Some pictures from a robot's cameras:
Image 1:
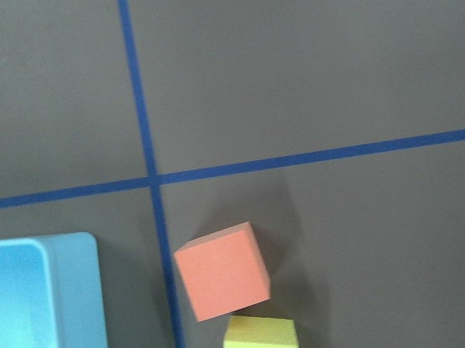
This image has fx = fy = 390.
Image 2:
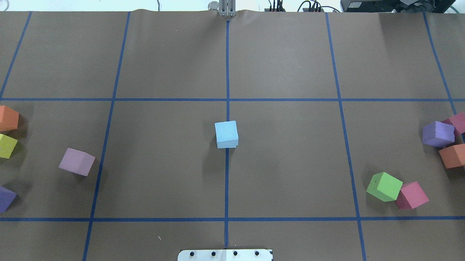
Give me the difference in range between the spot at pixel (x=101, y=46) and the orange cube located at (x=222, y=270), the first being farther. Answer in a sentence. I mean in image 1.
It's 6.7 centimetres deeper.

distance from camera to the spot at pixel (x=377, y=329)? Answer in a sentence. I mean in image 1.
I'd estimate 36.0 centimetres.

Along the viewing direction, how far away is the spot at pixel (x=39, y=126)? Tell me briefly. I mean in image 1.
Roughly 38.8 centimetres from the viewpoint.

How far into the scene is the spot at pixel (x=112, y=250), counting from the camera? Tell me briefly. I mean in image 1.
38.2 centimetres or so.

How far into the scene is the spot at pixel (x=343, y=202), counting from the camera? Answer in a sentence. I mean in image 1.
It's roughly 36.3 centimetres from the lens.

